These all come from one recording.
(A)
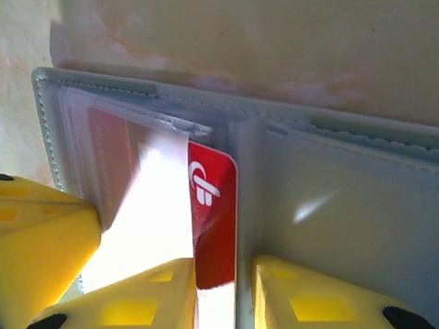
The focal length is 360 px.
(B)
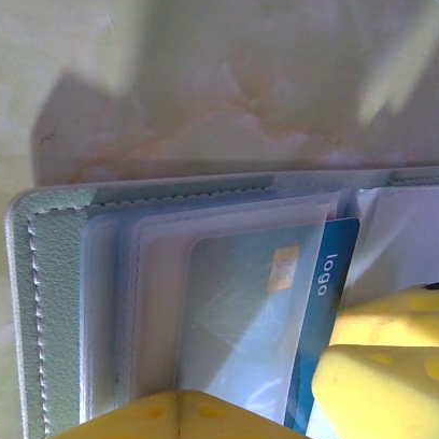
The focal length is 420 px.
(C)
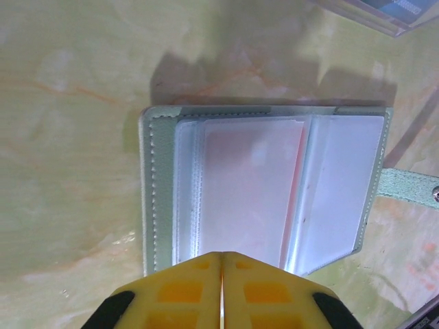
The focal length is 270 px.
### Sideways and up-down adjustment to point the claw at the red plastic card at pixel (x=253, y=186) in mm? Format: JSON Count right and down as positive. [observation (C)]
{"right_mm": 14, "down_mm": -6}

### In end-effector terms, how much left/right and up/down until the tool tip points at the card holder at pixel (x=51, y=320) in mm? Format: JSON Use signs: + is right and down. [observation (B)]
{"right_mm": -24, "down_mm": -23}

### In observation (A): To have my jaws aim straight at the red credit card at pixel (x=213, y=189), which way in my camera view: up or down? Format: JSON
{"result": "up"}

